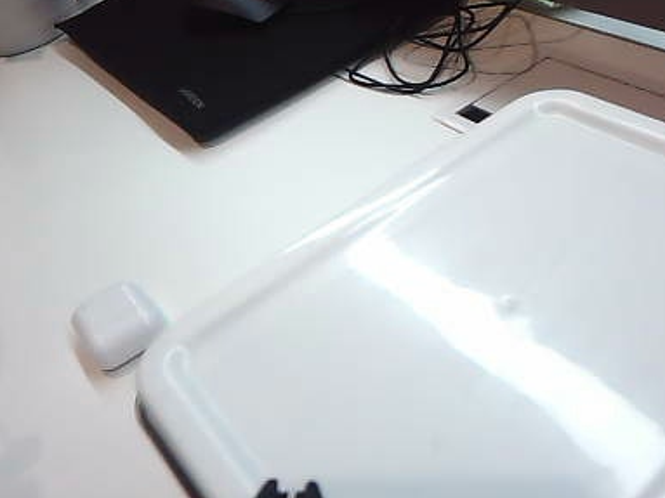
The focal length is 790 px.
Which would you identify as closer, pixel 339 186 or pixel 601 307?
pixel 601 307

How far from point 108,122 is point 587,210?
55.7 cm

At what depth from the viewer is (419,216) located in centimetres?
23.4

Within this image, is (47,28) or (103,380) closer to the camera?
(103,380)

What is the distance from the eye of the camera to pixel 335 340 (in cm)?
20.3

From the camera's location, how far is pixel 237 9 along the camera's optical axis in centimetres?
70.9

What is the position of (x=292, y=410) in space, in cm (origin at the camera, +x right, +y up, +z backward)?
(-0.9, -3.8, -18.9)

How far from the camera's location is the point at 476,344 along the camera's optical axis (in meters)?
0.191

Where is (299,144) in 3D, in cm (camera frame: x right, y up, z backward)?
(-2.5, 7.8, -58.9)

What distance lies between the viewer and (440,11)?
26.70 inches

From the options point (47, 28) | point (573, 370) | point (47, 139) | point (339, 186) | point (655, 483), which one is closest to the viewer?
point (655, 483)

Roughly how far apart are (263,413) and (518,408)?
60 mm

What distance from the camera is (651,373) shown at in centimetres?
17.2

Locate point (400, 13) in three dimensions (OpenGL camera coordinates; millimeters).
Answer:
(58, 204, -669)

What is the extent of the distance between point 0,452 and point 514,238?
327mm

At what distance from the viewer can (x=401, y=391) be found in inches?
7.30

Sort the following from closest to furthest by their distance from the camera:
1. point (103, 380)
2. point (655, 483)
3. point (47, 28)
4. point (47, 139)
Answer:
1. point (655, 483)
2. point (103, 380)
3. point (47, 139)
4. point (47, 28)

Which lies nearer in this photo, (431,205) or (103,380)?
(431,205)

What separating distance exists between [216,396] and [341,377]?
0.104ft

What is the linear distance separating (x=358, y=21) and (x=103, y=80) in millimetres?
262

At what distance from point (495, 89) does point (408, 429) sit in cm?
44.7

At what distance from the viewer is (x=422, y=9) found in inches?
26.37

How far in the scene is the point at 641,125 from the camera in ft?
0.776
